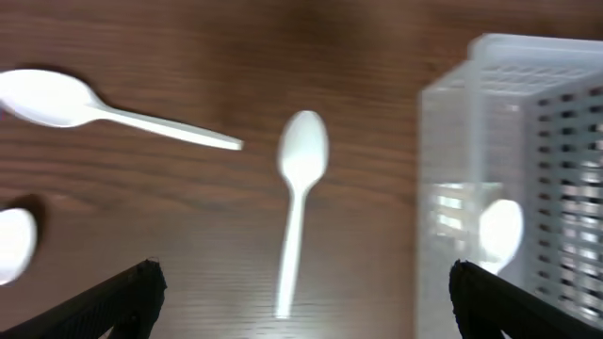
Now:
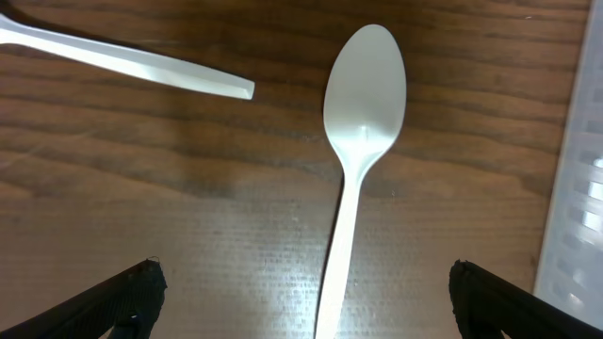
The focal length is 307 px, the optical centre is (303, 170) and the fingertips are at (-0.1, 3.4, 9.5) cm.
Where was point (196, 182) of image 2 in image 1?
[202, 200]
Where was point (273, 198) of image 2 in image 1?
[250, 209]
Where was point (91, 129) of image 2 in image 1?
[141, 167]
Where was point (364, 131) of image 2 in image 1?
[303, 168]
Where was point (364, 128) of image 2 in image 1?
[303, 166]
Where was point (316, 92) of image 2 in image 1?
[275, 146]
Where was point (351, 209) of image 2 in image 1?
[298, 217]
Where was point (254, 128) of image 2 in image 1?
[240, 167]
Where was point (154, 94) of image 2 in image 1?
[182, 147]
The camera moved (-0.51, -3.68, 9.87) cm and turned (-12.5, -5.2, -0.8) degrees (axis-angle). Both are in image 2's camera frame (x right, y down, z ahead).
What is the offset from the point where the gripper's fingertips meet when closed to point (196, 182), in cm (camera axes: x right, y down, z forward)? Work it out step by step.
Match in image 1: (202, 200)
Lens distortion: small
Corrected for the turn = (202, 200) rotated by (12.5, 5.2, 0.8) degrees = (232, 132)
Parallax in y = 132 - 182 = -50 px
Pixels from centre = 132 - 170 = -38 px
Depth = (focal length * move down - pixels from centre * move ahead) / parallax = (307 * (-3.68) - (-38) * 9.87) / (-50) = (-1129.76 - (-375.06)) / (-50) = -754.7 / (-50) = 15.1 cm
Right of the camera = (x - centre x) * depth / focal length = (196 - 303) * 15.1 / 307 = -5.3 cm
Down from the camera = (y - centre y) * depth / focal length = (182 - 170) * 15.1 / 307 = 0.6 cm
From the fingertips = (right, down, depth) - fingertips = (-5.3, 0.6, 15.1) - (-0.1, 3.4, 9.5) = (-5.2, -2.8, 5.6) cm
Between the fingers? no
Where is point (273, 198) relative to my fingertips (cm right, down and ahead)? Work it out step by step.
Match in image 1: (250, 209)
Lens distortion: small
Corrected for the turn = (250, 209) rotated by (12.5, 5.2, 0.8) degrees = (279, 141)
Parallax in y = 141 - 198 = -57 px
Pixels from centre = 141 - 170 = -29 px
Depth = (focal length * move down - pixels from centre * move ahead) / parallax = (307 * (-3.68) - (-29) * 9.87) / (-57) = (-1129.76 - (-286.23)) / (-57) = -843.53 / (-57) = 14.8 cm
Right of the camera = (x - centre x) * depth / focal length = (273 - 303) * 14.8 / 307 = -1.4 cm
Down from the camera = (y - centre y) * depth / focal length = (198 - 170) * 14.8 / 307 = 1.3 cm
From the fingertips = (right, down, depth) - fingertips = (-1.4, 1.3, 14.8) - (-0.1, 3.4, 9.5) = (-1.3, -2.1, 5.3) cm
Between the fingers? no
